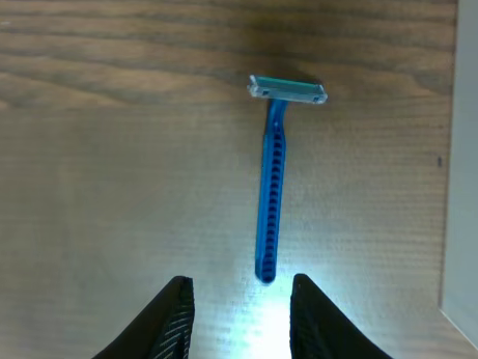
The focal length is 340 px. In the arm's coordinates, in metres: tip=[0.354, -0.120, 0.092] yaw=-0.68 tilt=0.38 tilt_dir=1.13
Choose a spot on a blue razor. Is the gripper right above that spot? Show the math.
Blue razor: at (282, 90)
Spot straight below the gripper: (248, 215)
Gap right in the image ≈ 0.018 m
Gap up in the image ≈ 0.068 m
Image right, in the arm's axes = (cos(yaw), sin(yaw)) = (cos(-0.68), sin(-0.68)) = (0.778, -0.629)
Image up, in the arm's axes = (-sin(yaw), cos(yaw)) = (0.629, 0.778)
Move = gap right × image right + gap up × image up = 0.018 × (0.778, -0.629) + 0.068 × (0.629, 0.778) = (0.057, 0.042) m
New position = tip + move = (0.354, -0.120) + (0.057, 0.042) = (0.411, -0.078) m
Distance to move = √(0.057² + 0.042²) = 0.071 m
Lined up (within 0.02 m)? 0.071 ≥ 0.02, so no
